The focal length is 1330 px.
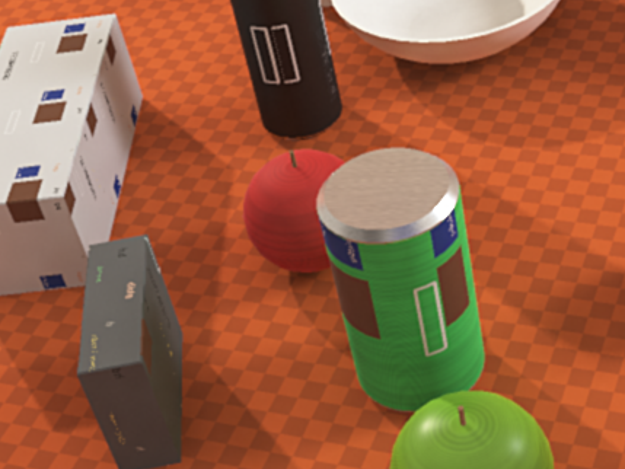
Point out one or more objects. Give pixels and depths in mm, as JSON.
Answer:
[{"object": "can", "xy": [402, 276], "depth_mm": 598}]

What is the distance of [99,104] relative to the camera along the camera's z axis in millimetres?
823

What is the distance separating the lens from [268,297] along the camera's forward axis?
0.747 m

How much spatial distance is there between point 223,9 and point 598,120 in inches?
12.44

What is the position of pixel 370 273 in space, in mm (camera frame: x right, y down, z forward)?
(26, 17, 600)

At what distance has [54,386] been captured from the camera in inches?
28.62

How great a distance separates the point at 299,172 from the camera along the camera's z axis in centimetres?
72.2

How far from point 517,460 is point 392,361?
10.0cm

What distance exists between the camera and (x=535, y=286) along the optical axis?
0.714m

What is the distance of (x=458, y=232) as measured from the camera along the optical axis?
0.605 m

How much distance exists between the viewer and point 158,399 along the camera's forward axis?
642 millimetres

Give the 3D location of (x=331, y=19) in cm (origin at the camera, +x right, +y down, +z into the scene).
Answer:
(1.3, -15.4, 95.4)

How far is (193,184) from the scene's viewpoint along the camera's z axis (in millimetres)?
838

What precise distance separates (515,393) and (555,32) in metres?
0.323
